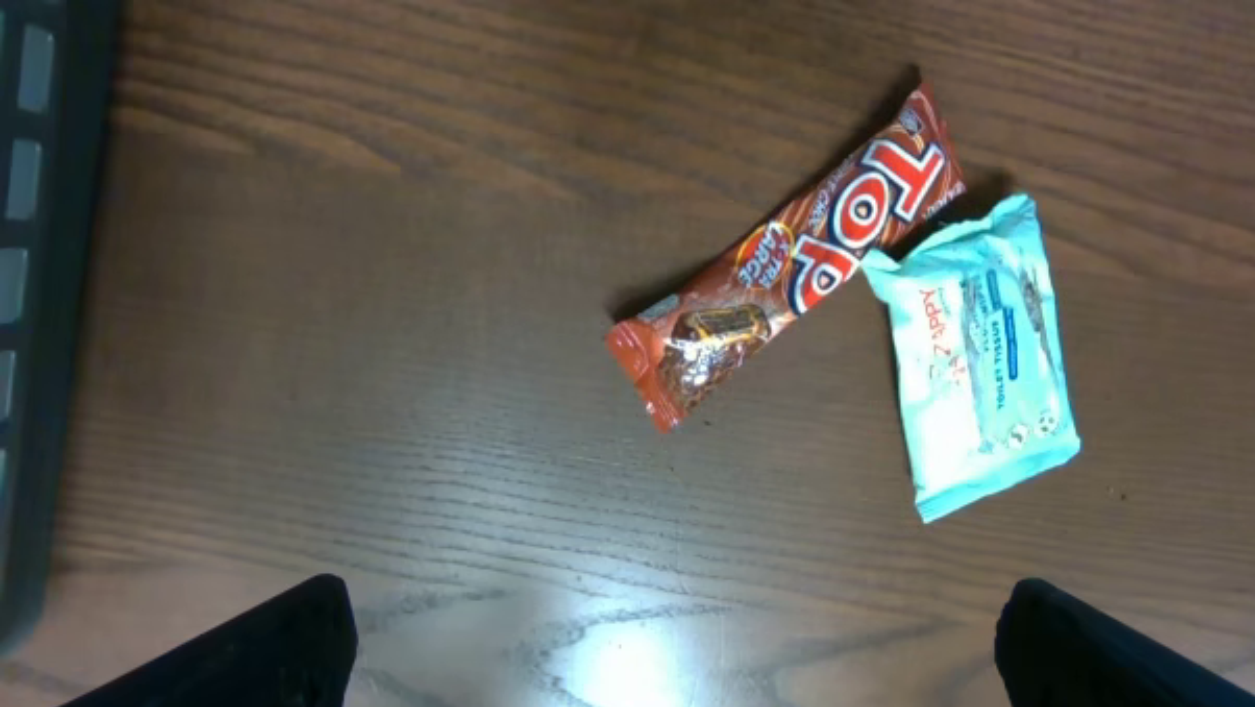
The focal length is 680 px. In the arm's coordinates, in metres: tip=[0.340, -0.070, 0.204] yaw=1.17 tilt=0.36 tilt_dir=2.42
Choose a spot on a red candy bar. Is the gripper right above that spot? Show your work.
Red candy bar: pixel (678, 347)
Going straight down, the gripper lands at: (613, 398)
Error right in the image ≈ 0.026 m
Error up in the image ≈ 0.025 m
Image right, in the arm's axes = (cos(yaw), sin(yaw)) = (cos(1.17), sin(1.17)) = (0.390, 0.921)
Image up, in the arm's axes = (-sin(yaw), cos(yaw)) = (-0.921, 0.390)
Move = error right · image right + error up · image up = 0.026 · (0.390, 0.921) + 0.025 · (-0.921, 0.390) = (-0.013, 0.034) m
Target = tip + move = (0.340, -0.070) + (-0.013, 0.034) = (0.327, -0.036) m
Distance to move = √((-0.013)² + 0.034²) = 0.036 m
Lined up (within 0.02 m)? 0.036 ≥ 0.02, so no
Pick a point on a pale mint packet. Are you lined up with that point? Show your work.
Pale mint packet: pixel (966, 293)
Going straight down, the gripper lands at: (613, 398)
Error right in the image ≈ 0.143 m
Error up in the image ≈ 0.049 m
Image right, in the arm's axes = (cos(yaw), sin(yaw)) = (cos(1.17), sin(1.17)) = (0.390, 0.921)
Image up, in the arm's axes = (-sin(yaw), cos(yaw)) = (-0.921, 0.390)
Move = error right · image right + error up · image up = 0.143 · (0.390, 0.921) + 0.049 · (-0.921, 0.390) = (0.011, 0.151) m
Target = tip + move = (0.340, -0.070) + (0.011, 0.151) = (0.351, 0.081) m
Distance to move = √(0.011² + 0.151²) = 0.151 m
Lined up (within 0.02 m)? 0.151 ≥ 0.02, so no
